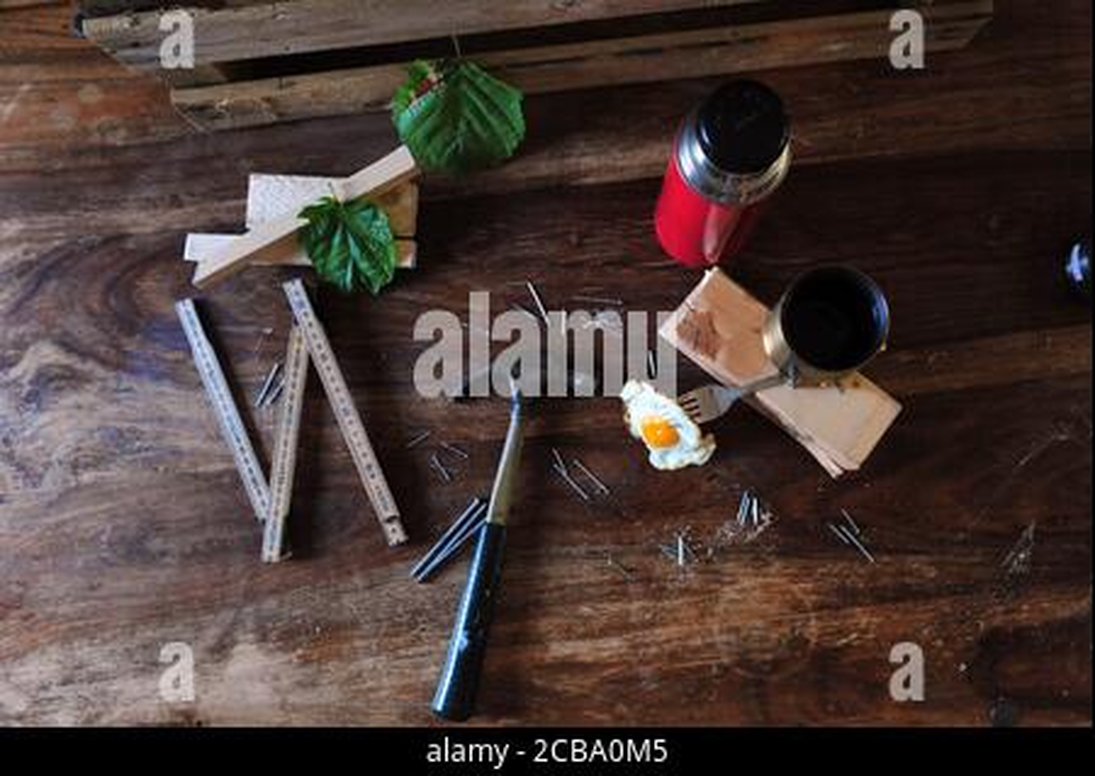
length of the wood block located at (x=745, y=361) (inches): 7.3
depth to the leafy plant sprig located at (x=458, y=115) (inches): 45.1
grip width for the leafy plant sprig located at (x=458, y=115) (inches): 3.5
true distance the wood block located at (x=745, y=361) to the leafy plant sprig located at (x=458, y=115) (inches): 11.7
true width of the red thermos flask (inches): 2.9
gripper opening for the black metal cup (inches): 3.2
